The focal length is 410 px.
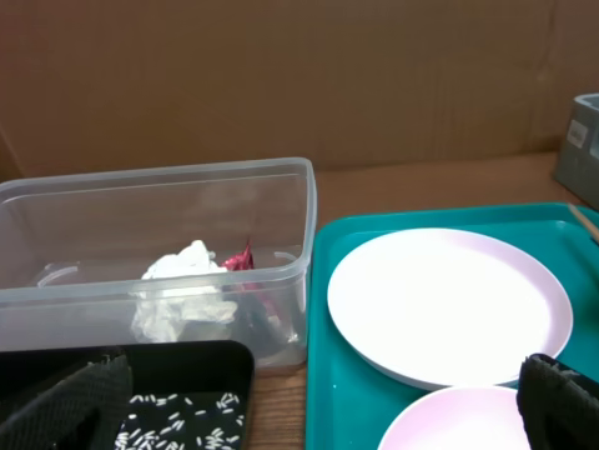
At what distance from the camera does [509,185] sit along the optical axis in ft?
1.691

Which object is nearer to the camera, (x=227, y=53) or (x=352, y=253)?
(x=352, y=253)

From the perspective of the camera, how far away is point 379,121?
58.1cm

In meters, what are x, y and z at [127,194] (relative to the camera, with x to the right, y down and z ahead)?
(-0.172, -0.031, 0.421)

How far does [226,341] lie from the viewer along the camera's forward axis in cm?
26.8

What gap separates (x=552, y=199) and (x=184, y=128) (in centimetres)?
51.3

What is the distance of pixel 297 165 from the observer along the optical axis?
0.386 m

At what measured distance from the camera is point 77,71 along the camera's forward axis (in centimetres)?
59.1

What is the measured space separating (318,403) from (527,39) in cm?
52.7

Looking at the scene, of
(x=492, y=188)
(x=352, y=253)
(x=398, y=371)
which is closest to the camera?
(x=398, y=371)

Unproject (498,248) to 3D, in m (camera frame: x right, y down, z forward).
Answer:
(0.184, 0.021, 0.362)

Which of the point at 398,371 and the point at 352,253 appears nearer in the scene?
the point at 398,371

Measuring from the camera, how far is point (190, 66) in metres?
0.568

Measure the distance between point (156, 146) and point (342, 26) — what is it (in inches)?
12.88

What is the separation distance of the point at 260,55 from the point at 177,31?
0.365 feet

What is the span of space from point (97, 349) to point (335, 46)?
1.464ft

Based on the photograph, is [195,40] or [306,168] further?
[195,40]

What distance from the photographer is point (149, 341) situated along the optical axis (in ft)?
0.923

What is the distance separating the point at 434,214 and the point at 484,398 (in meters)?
0.257

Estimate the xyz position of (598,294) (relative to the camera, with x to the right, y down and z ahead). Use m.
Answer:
(0.252, 0.059, 0.323)

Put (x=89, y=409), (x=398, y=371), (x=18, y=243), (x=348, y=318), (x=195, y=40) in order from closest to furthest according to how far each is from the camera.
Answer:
(x=89, y=409) → (x=398, y=371) → (x=348, y=318) → (x=18, y=243) → (x=195, y=40)

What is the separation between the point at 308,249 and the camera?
265mm

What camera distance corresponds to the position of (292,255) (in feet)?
1.397
